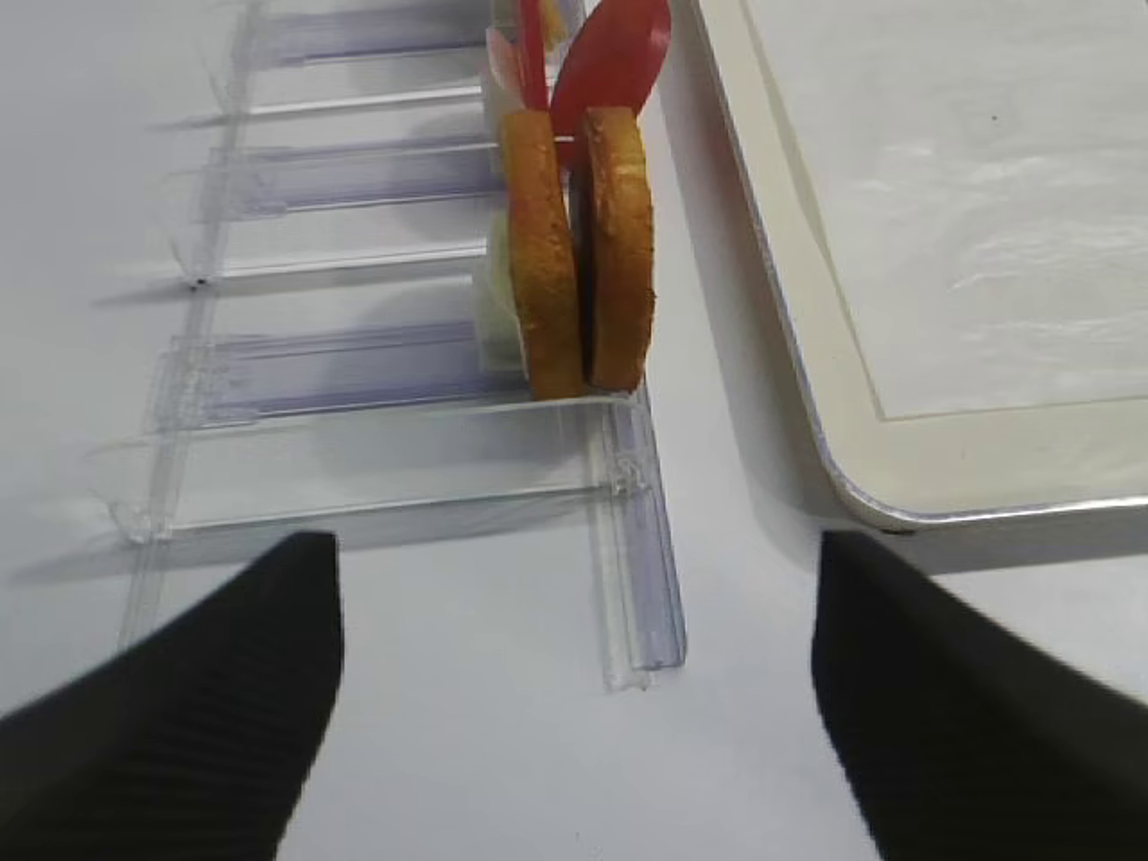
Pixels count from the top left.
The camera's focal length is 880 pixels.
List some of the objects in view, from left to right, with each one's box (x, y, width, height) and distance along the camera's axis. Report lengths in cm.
clear acrylic rack: [90, 0, 595, 687]; 35.1 cm
brown sponge: [500, 111, 85, 289]; 26.0 cm
red plastic object: [517, 0, 32, 111]; 34.0 cm
red plastic object: [551, 0, 120, 138]; 36.2 cm
brown sponge: [572, 108, 83, 283]; 25.6 cm
white tray: [696, 0, 452, 529]; 31.2 cm

